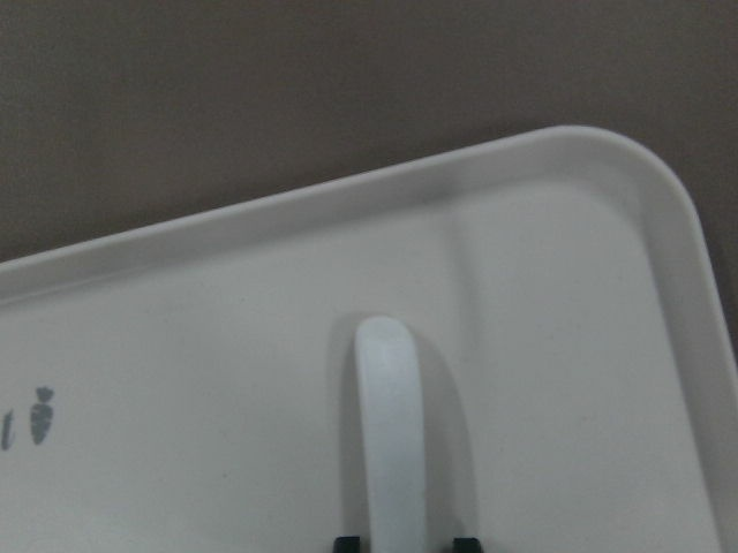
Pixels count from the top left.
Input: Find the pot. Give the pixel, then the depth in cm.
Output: Pot not found.
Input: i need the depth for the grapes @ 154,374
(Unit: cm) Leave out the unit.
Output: Not found.
